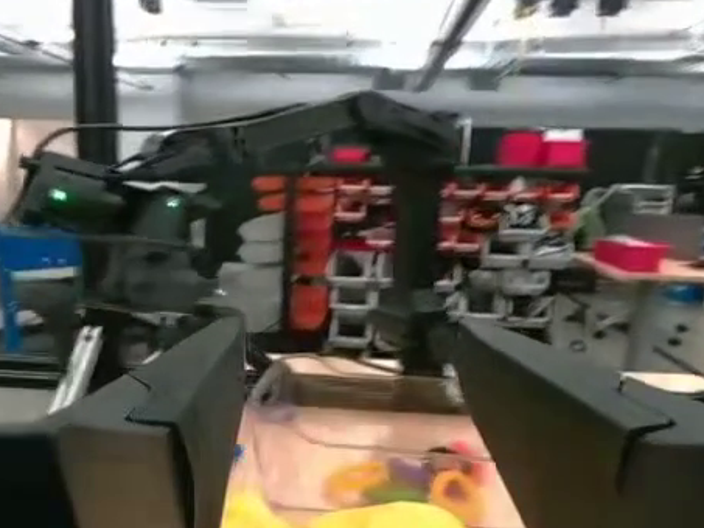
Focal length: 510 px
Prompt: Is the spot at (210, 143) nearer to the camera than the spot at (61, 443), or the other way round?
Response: The spot at (61, 443).

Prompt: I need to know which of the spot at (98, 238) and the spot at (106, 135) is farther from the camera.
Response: The spot at (106, 135).

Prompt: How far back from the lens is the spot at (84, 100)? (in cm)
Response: ~53.1 cm.

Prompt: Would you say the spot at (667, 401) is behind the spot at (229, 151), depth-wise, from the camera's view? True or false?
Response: False.

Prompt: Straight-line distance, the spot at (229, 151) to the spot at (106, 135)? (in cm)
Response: ~16.6 cm.

